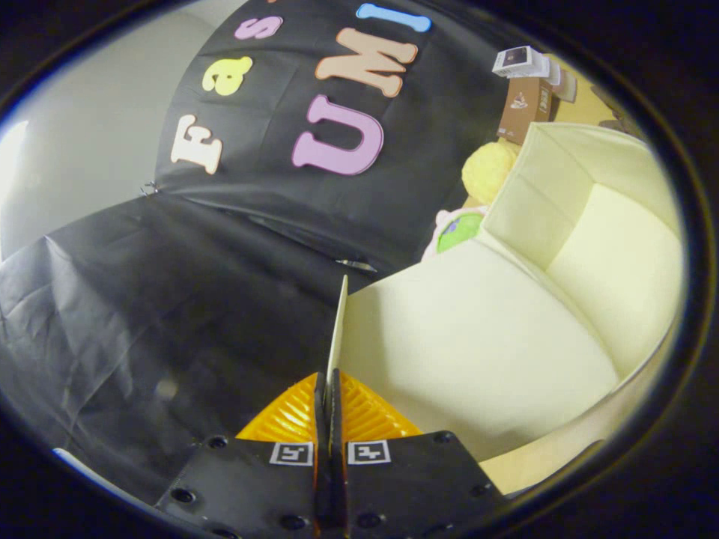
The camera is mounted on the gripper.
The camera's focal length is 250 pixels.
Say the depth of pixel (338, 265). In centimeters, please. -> Somewhere near 95.7 centimeters.
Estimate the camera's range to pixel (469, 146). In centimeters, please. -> Somewhere near 70.8 centimeters.
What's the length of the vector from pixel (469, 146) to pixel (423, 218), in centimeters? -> ~37.4 centimeters
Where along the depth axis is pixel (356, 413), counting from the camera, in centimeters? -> Roughly 9.4 centimeters.
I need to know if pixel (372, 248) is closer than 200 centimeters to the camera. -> yes
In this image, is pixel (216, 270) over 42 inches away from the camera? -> no
